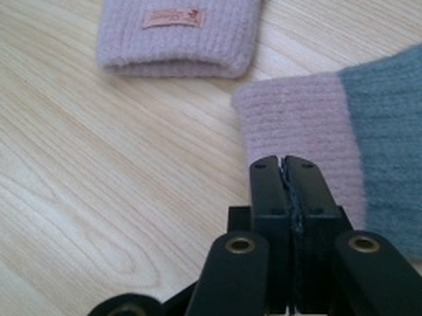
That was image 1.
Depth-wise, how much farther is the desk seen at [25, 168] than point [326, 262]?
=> It's 5.0 in farther away.
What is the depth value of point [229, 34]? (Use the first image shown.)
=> Roughly 7.0 in.
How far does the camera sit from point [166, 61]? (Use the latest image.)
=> Somewhere near 7.4 in.
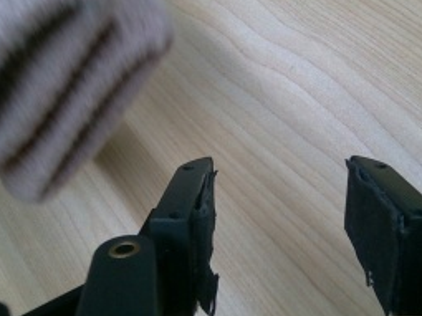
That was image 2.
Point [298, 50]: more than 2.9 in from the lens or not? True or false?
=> true
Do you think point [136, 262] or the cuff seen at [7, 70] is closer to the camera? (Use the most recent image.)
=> Point [136, 262] sits closer.
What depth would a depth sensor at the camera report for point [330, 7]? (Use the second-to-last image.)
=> The depth is 7.6 in.
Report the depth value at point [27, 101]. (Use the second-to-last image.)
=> Somewhere near 8.2 in.
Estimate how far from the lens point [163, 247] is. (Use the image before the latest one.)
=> I'd estimate 6.9 in.
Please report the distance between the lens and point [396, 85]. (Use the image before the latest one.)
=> It's about 6.7 in away.
